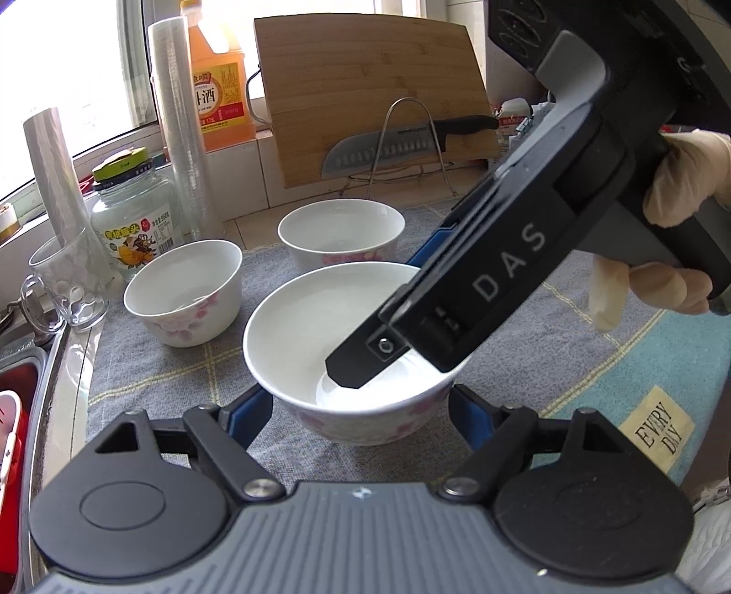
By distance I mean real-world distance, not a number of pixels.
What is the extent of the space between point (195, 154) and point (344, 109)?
19.5 centimetres

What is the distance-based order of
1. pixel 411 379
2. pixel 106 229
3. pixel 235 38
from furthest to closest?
pixel 235 38 → pixel 106 229 → pixel 411 379

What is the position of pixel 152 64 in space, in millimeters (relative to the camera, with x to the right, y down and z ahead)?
(-238, -277, 258)

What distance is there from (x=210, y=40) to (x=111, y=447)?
0.494 meters

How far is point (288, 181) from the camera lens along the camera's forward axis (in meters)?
0.385

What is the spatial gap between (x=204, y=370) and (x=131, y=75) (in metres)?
0.533

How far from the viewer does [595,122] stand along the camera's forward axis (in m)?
0.054

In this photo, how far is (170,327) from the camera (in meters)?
0.220

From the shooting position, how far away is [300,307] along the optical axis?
0.182 m

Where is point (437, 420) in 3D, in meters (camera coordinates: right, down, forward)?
(0.046, 0.069, 0.197)

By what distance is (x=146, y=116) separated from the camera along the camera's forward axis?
43.0 centimetres

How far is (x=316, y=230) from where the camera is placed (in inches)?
13.00

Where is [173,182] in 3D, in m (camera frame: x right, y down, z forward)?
(-0.231, -0.153, 0.352)

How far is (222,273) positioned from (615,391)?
343 mm

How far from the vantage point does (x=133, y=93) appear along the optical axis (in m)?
0.395

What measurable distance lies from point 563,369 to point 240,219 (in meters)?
0.446

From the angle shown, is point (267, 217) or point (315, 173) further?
point (267, 217)

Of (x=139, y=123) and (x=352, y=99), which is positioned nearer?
(x=352, y=99)

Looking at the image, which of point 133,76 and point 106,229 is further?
point 133,76

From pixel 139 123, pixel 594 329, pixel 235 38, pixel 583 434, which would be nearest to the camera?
pixel 583 434

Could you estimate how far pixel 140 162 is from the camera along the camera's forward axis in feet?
0.965

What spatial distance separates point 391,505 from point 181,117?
418 mm

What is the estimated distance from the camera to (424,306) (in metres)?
0.074
